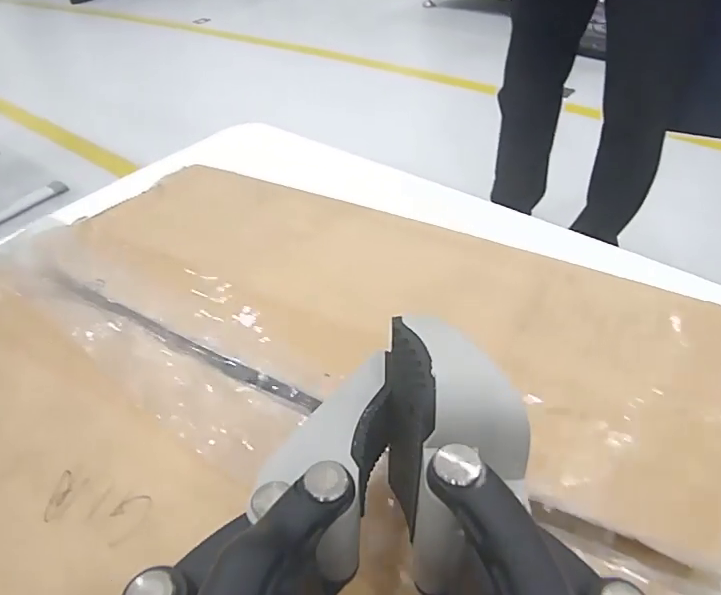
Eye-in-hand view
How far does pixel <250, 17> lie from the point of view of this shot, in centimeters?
The depth is 347.3 centimeters.
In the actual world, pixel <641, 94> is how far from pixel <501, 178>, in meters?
Looks like 0.402 meters.
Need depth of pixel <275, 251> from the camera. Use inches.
I'd estimate 9.0 inches.
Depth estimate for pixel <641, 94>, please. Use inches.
It's roughly 37.1 inches from the lens.
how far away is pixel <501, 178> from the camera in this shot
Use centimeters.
Roughly 128.4 centimeters from the viewpoint.
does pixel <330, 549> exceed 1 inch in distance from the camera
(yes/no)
yes
